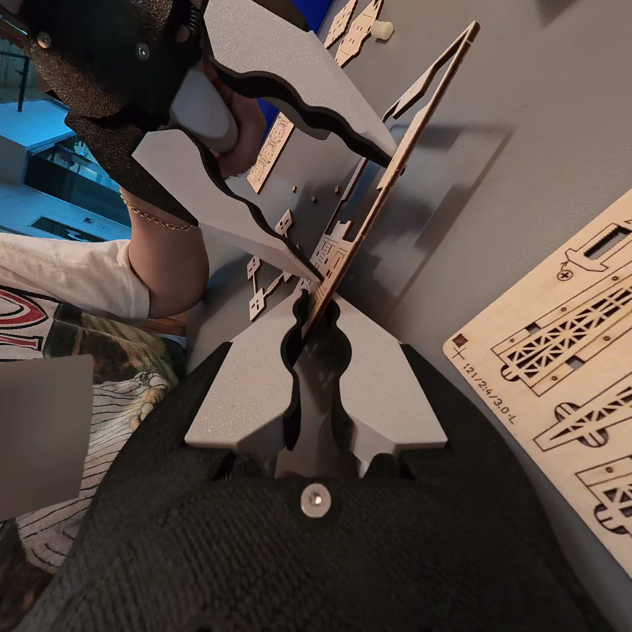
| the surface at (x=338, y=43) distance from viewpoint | 30 centimeters |
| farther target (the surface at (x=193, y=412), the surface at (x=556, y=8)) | The surface at (x=556, y=8) |
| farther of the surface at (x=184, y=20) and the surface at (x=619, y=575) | The surface at (x=184, y=20) |
